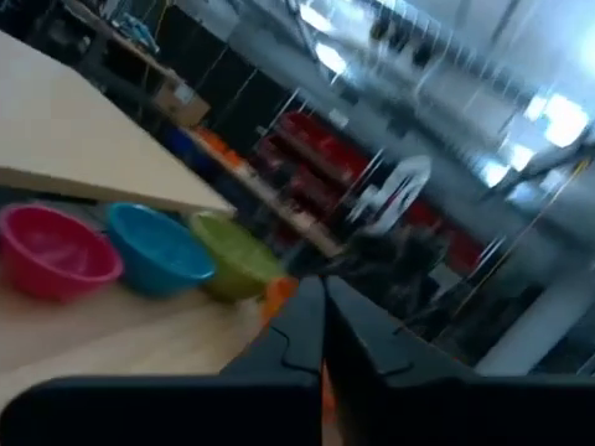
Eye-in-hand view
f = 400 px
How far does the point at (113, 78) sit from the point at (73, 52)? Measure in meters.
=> 0.33 m
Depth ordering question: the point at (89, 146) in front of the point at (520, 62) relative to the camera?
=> Yes
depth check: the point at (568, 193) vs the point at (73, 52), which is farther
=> The point at (568, 193)
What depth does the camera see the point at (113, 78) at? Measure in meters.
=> 3.27 m
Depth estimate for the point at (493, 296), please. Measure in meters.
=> 3.82 m
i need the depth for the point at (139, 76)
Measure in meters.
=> 3.33 m
